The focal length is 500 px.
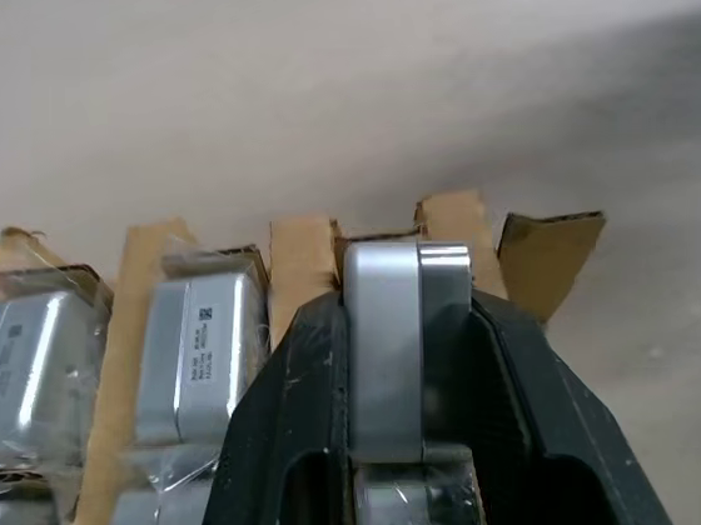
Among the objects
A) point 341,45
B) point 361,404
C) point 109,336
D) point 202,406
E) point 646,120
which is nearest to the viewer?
point 361,404

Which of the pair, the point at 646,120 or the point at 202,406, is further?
the point at 646,120

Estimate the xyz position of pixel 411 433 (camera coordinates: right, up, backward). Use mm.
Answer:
(10, -28, -80)

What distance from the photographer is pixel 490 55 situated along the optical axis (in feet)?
0.727

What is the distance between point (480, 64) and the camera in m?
0.219

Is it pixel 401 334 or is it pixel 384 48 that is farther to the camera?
pixel 384 48

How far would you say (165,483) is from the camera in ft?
0.321

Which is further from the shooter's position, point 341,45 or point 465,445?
point 341,45

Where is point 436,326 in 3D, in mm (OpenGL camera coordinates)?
(14, -11, -83)

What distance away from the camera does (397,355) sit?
0.268ft

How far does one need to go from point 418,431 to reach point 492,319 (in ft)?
0.072

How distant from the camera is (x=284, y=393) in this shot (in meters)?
0.067

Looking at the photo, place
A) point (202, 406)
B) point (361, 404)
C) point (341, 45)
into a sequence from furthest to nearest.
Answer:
point (341, 45) → point (202, 406) → point (361, 404)

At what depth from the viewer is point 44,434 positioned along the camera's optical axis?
4.16 inches

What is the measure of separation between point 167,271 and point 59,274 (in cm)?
2.6

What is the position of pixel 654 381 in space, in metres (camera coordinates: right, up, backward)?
(0.089, -0.035, -0.144)

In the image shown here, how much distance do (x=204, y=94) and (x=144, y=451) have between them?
0.555 feet

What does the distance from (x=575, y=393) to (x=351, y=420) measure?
0.034 metres

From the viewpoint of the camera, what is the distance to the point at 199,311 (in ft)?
0.378

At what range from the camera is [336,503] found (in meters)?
0.061

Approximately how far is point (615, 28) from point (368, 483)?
23.4cm

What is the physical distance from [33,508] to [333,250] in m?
0.087

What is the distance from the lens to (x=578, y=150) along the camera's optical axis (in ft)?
0.622
